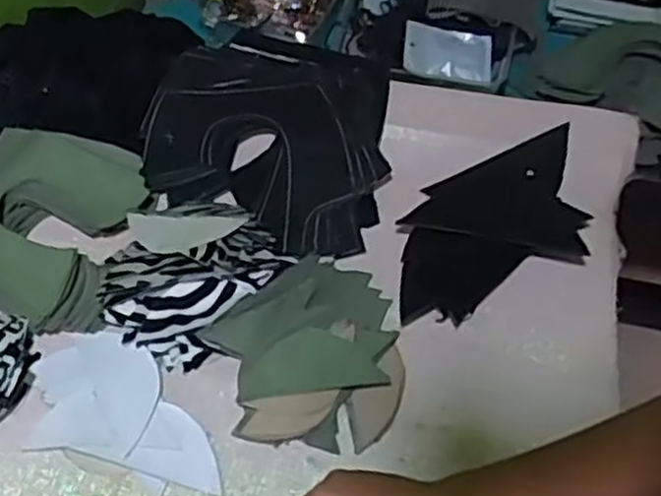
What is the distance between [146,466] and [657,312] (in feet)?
3.758

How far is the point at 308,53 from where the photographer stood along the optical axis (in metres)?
0.729

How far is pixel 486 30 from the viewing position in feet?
2.854

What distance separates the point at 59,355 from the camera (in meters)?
0.588

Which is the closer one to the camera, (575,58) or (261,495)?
(261,495)

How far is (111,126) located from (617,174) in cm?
44.8

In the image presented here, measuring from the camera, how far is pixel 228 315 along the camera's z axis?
1.948ft

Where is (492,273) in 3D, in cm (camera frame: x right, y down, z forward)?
(12.5, 1.8, 63.1)

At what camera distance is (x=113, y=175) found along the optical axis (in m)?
0.645

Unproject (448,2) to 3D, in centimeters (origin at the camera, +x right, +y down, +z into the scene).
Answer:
(14.2, -30.1, 92.8)

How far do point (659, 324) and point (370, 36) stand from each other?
0.849 m

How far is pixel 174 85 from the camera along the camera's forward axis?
0.690 meters

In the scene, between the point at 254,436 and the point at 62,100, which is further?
the point at 62,100

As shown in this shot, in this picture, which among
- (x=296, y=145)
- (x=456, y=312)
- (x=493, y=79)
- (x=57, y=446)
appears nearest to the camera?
(x=57, y=446)

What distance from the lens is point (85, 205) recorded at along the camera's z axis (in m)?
0.645

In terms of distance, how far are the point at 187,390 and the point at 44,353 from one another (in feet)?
0.401

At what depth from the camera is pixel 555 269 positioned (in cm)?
65.2

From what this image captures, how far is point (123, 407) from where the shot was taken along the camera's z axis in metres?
0.572

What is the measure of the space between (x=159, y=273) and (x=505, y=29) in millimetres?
512

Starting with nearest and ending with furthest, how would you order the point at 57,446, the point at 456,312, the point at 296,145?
the point at 57,446 < the point at 456,312 < the point at 296,145

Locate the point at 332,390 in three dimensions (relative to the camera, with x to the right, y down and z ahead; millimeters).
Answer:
(0, 102, 572)

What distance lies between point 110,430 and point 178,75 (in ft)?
1.071

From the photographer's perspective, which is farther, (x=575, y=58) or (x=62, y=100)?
(x=575, y=58)
